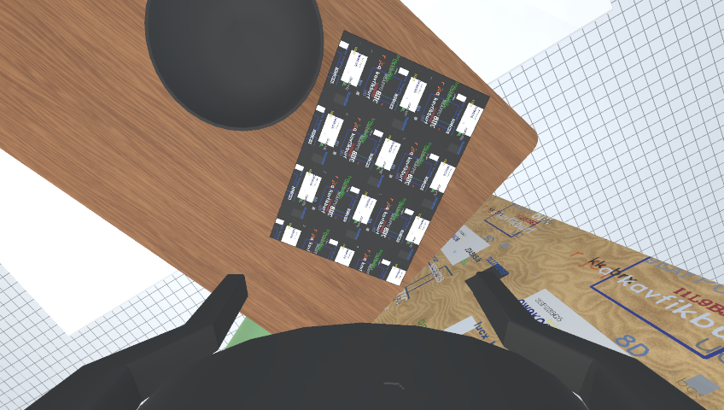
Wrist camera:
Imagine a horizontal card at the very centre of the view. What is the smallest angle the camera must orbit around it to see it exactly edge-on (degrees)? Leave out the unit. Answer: 78
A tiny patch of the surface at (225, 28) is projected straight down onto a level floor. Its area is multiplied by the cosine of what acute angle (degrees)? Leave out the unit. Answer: 2
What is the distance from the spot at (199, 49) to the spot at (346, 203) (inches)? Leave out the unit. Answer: 8.4
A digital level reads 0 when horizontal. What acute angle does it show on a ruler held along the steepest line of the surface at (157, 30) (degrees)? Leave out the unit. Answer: 66
